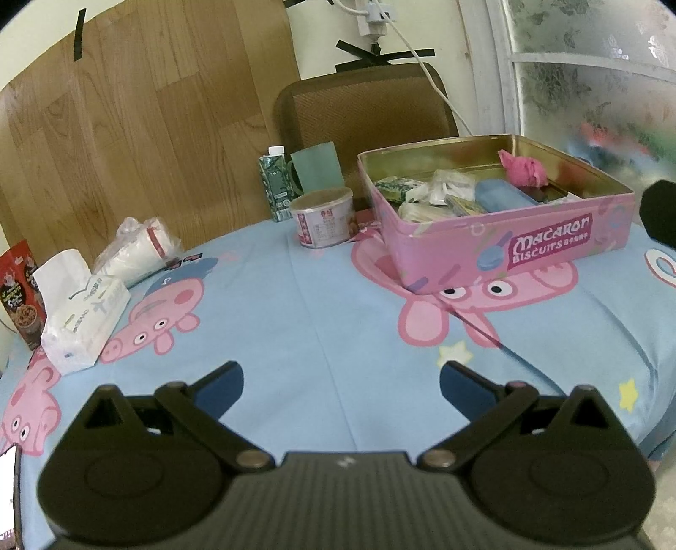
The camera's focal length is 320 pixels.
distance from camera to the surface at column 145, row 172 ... 46.3 centimetres.
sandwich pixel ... Not visible.
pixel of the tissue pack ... column 84, row 313
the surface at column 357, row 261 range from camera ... 31.9 centimetres.
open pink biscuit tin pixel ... column 507, row 249
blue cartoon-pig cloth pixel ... column 274, row 296
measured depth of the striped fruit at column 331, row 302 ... No striped fruit in view.
